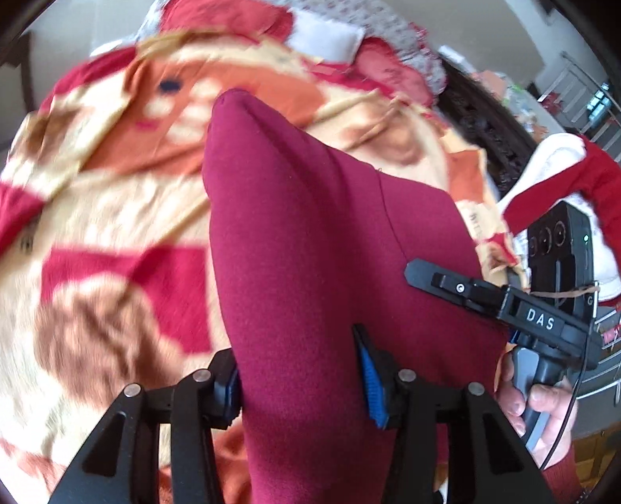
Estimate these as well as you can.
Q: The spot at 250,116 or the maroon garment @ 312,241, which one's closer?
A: The maroon garment @ 312,241
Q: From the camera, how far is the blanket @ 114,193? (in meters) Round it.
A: 0.16 m
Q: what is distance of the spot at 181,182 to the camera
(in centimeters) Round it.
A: 20 cm
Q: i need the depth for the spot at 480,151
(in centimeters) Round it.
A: 54 cm
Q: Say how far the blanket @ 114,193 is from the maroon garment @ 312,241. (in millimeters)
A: 192 mm
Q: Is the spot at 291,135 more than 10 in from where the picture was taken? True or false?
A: False
